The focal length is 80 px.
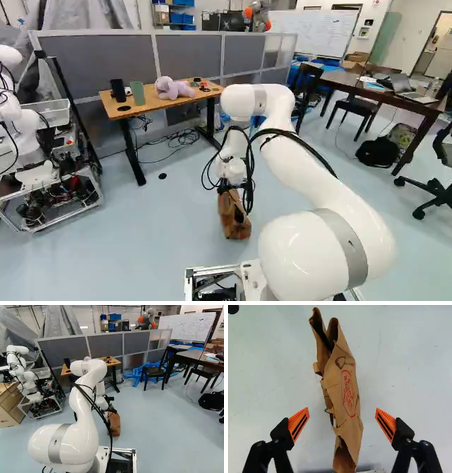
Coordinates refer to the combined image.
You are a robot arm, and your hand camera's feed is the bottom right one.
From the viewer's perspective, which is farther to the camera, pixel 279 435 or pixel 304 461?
pixel 304 461

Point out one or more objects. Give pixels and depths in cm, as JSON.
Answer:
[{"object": "floor", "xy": [403, 368], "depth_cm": 52.5}, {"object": "brown paper bag", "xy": [341, 374], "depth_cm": 25.1}]

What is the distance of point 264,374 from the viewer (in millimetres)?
442

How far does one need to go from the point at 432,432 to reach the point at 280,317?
120.8cm

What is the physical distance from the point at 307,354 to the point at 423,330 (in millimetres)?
745

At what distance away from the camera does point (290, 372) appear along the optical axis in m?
0.46

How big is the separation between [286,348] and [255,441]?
1.793 feet

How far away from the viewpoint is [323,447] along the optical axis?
503 millimetres

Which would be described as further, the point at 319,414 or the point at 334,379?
the point at 319,414

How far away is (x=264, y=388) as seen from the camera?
1.463ft

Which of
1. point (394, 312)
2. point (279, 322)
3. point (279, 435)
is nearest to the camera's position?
point (279, 435)

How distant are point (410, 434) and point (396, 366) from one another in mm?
522

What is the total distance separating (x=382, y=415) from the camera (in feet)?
0.50

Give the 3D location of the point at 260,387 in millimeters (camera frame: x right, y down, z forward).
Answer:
(-443, -25, 444)

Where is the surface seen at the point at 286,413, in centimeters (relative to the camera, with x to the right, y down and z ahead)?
(-31.3, 11.9, 46.7)

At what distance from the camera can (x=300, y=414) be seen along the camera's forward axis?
15.2cm

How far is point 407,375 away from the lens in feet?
1.74

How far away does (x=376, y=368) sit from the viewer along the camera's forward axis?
507 millimetres
